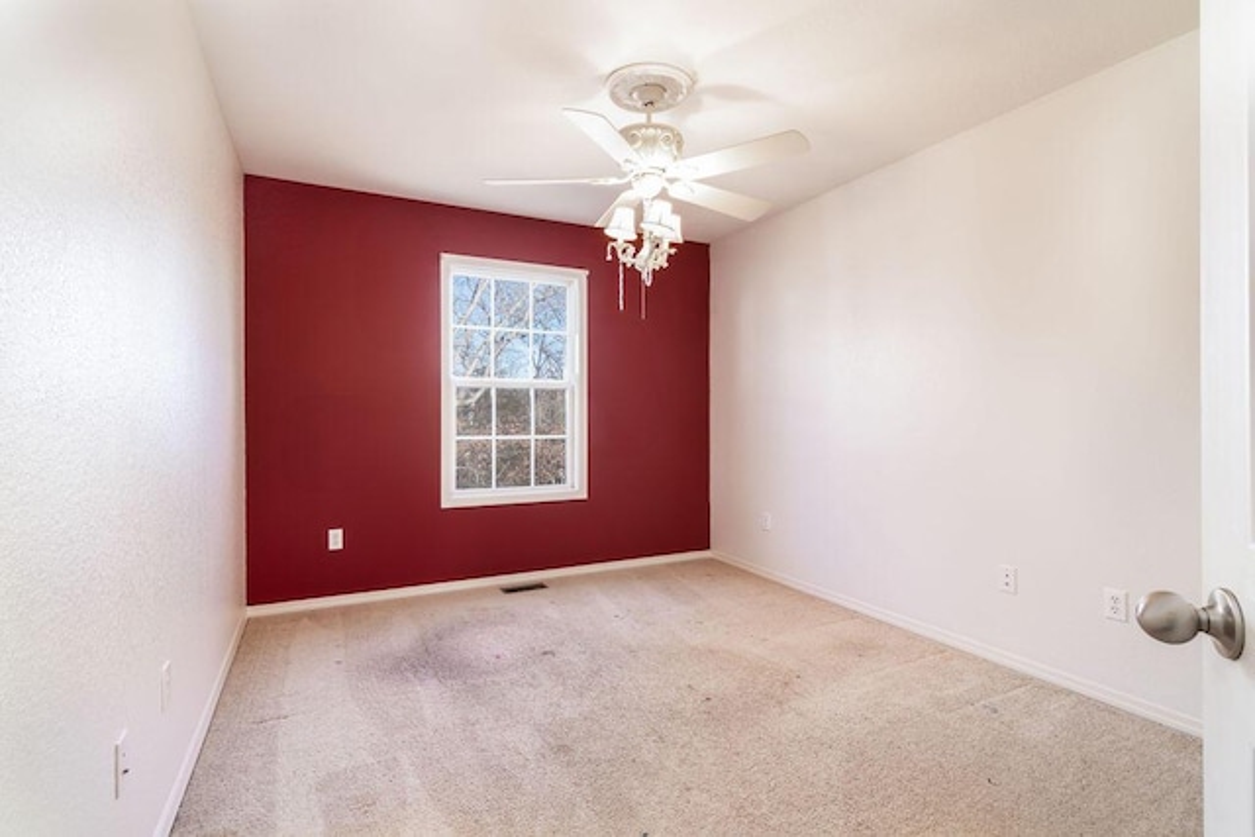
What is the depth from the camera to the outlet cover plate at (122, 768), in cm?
132.2
